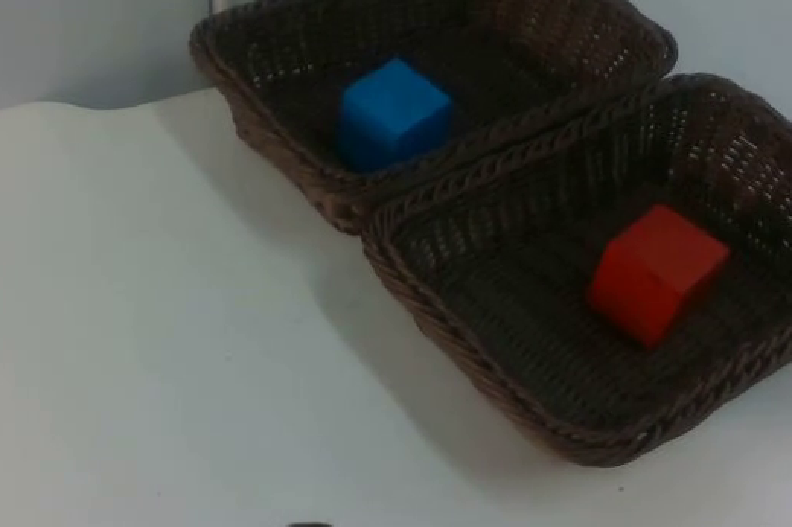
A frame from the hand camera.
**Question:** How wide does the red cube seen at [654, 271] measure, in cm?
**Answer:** 6.9 centimeters, roughly.

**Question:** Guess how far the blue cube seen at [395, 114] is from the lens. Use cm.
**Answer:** 57.1 centimeters or so.

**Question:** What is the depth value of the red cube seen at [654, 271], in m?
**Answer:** Estimated at 0.502 meters.

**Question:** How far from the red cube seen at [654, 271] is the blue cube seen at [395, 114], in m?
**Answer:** Roughly 0.180 meters in a straight line.

